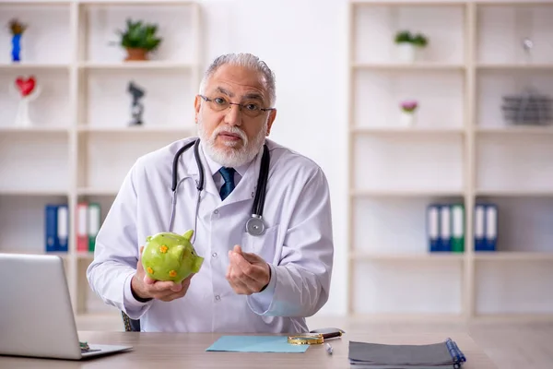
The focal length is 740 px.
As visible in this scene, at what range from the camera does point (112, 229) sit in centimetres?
220

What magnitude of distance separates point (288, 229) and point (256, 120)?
36 centimetres

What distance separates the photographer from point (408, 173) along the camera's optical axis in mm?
5184

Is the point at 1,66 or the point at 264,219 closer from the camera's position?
the point at 264,219

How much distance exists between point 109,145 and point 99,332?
3.49 m

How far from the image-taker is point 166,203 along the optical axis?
7.32 feet

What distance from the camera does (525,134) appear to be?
204 inches

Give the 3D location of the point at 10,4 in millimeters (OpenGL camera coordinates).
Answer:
(-1858, 1259, -5168)

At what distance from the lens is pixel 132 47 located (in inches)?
196

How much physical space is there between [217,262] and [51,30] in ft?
11.8

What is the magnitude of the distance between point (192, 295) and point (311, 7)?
344 cm

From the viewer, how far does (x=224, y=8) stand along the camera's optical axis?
203 inches

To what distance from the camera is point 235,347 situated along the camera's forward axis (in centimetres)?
167

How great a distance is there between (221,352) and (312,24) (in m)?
3.85

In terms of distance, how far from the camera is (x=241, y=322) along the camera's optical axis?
2.11m

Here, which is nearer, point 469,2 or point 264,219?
point 264,219

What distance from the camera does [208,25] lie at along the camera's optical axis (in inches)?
203

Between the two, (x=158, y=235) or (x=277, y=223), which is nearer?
(x=158, y=235)

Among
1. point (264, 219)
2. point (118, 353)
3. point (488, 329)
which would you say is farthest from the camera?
point (488, 329)

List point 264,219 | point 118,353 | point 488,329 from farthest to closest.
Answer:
point 488,329 → point 264,219 → point 118,353

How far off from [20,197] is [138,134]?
967 mm

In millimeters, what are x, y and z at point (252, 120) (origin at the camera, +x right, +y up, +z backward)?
(-75, 198, -2281)

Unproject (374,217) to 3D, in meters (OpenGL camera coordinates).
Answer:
(0.69, -0.23, -5.20)
